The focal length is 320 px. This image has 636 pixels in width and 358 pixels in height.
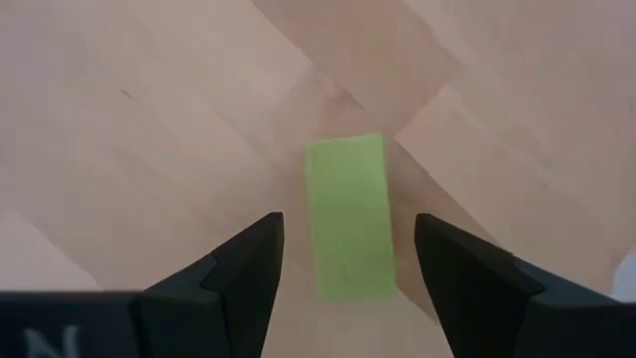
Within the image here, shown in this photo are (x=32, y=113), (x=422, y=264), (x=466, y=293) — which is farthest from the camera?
(x=32, y=113)

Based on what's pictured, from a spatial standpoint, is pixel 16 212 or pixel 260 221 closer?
pixel 260 221

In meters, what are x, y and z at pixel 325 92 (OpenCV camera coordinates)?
(0.004, -0.036, 0.140)

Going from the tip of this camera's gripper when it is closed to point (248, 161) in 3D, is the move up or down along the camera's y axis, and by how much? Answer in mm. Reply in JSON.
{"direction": "up", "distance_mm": 25}

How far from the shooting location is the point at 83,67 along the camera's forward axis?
13.6 cm

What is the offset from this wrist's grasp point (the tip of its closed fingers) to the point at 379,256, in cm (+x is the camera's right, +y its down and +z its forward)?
(1.1, 0.9, 0.3)

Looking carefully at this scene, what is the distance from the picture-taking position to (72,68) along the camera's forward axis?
13.6 cm

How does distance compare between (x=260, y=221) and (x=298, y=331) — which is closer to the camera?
(x=260, y=221)

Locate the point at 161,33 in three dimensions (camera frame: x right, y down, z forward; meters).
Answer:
(-0.067, -0.062, 0.137)

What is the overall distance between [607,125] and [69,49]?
0.242 metres

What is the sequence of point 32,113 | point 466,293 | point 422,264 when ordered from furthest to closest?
point 32,113
point 422,264
point 466,293

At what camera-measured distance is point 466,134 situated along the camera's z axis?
143 mm

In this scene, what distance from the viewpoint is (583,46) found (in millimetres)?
144

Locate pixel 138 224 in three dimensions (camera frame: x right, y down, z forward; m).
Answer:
(-0.077, 0.021, 0.138)

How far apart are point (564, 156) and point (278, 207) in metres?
0.132

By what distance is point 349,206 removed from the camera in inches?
4.46

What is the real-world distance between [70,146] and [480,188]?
0.181 meters

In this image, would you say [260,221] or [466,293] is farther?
[260,221]

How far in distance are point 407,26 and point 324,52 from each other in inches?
1.53

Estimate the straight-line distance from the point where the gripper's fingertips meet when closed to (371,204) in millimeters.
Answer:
13

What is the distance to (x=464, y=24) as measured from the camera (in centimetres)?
14.2

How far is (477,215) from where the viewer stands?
14.4 cm

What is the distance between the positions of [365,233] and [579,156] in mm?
112

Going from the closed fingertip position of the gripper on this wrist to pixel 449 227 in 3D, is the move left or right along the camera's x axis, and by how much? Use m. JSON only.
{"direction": "right", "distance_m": 0.029}

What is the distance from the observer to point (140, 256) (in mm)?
139

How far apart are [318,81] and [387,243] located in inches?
2.94

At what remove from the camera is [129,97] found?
0.137 meters
